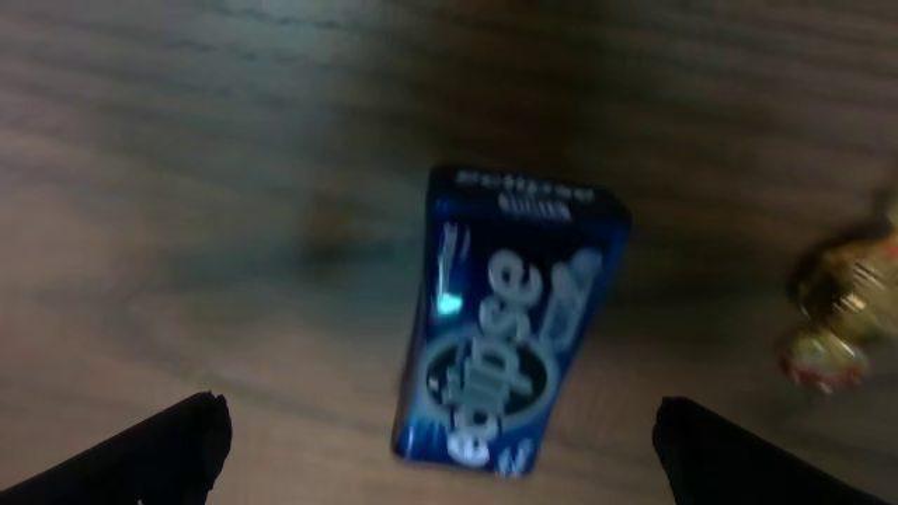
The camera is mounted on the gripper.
Euclidean distance to the blue candy packet at 512,337 from fingertips	2cm
